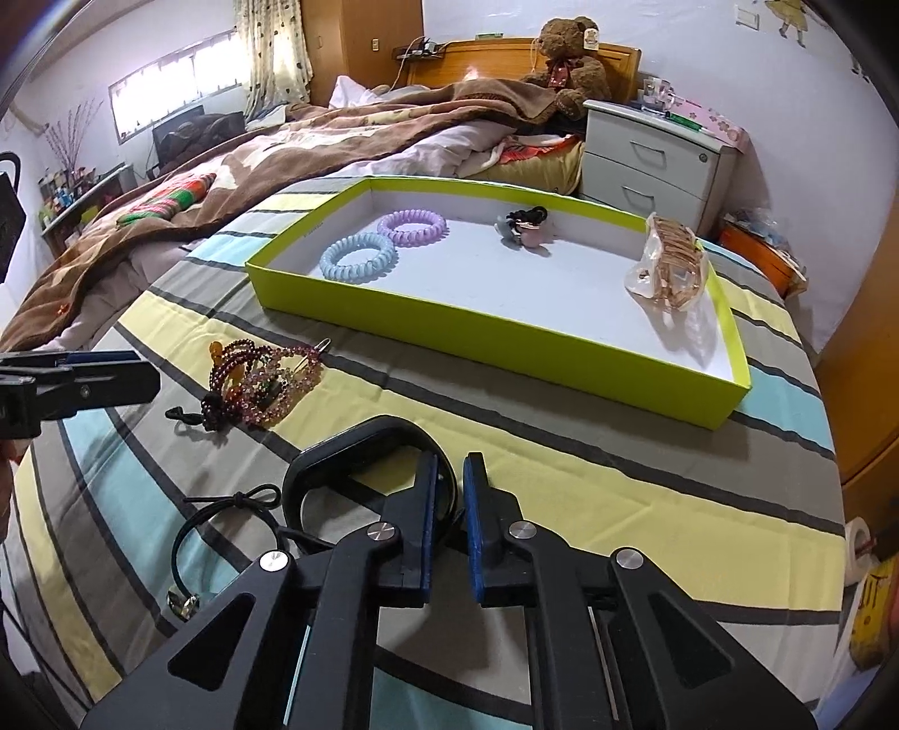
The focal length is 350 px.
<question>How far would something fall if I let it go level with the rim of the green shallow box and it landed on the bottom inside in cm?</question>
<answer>3</answer>
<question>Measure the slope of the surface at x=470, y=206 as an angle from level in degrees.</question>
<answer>75</answer>
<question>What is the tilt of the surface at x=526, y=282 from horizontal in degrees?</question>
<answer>1</answer>
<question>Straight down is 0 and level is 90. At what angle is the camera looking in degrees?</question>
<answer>40</answer>
